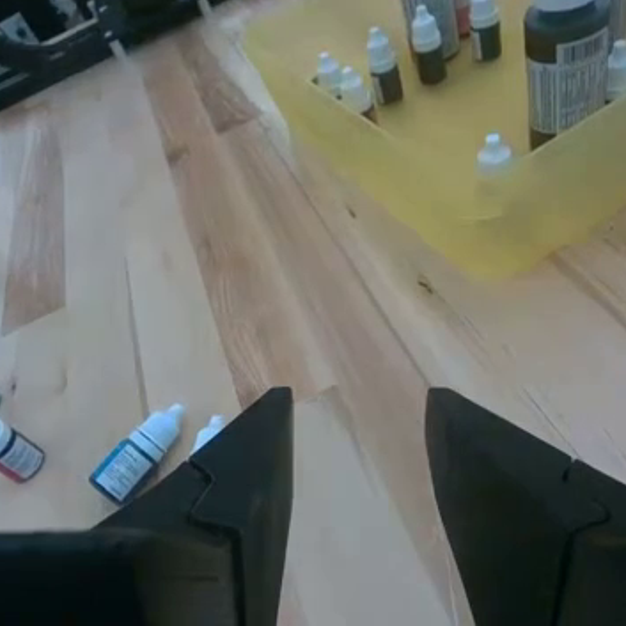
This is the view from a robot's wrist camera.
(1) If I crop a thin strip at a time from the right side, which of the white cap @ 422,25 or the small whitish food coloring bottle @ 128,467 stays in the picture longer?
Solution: The small whitish food coloring bottle.
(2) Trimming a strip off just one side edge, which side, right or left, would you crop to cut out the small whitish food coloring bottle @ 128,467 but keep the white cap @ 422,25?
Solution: Left.
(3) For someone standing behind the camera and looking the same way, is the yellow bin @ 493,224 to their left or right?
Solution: Right.
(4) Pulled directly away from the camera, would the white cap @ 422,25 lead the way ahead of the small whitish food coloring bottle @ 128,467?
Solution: Yes.
